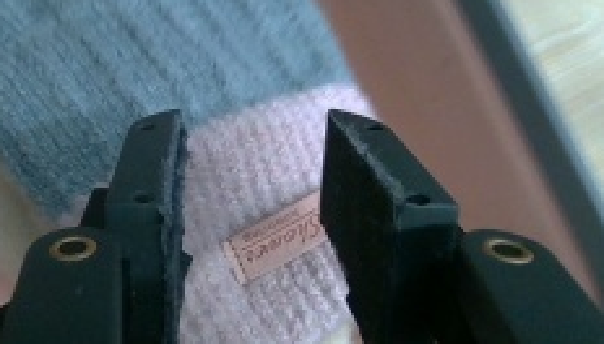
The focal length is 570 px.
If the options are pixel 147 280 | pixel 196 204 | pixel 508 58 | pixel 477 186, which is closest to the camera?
pixel 147 280

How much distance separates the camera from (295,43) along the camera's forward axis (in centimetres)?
14.9

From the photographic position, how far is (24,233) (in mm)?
172

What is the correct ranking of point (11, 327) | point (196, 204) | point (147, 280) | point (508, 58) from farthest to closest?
point (508, 58) > point (196, 204) > point (147, 280) > point (11, 327)

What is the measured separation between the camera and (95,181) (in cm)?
12.0

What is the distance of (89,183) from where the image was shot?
119 millimetres

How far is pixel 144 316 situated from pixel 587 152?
0.984ft

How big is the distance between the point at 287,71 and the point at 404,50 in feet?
0.220

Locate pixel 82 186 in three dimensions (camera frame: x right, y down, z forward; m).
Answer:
(-0.048, 0.003, 0.119)

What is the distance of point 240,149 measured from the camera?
0.125 m

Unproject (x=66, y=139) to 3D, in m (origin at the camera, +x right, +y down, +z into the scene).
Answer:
(-0.052, -0.007, 0.119)

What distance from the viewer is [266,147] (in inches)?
5.03

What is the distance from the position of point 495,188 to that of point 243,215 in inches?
3.88

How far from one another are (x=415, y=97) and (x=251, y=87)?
0.269ft

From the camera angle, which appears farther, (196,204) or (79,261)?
(196,204)

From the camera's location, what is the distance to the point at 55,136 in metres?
0.118

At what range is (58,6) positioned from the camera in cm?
12.6

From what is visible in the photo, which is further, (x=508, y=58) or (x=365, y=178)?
(x=508, y=58)

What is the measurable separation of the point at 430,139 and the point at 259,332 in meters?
0.108

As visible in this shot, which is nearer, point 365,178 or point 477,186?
point 365,178

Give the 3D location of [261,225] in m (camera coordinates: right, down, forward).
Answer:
(-0.009, 0.011, 0.121)

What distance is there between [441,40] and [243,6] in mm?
69

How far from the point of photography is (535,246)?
0.077m
